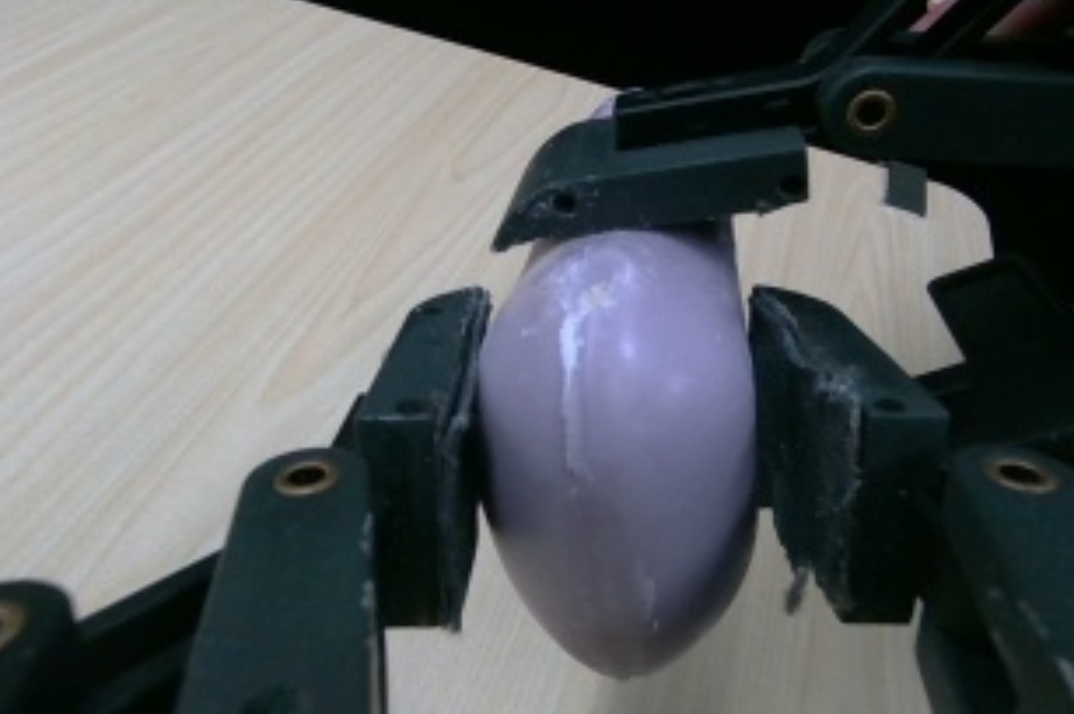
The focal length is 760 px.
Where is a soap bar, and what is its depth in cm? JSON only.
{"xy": [617, 453], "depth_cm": 6.7}
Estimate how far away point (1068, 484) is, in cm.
6.5
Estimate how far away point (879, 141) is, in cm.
8.9
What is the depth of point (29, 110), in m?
0.36
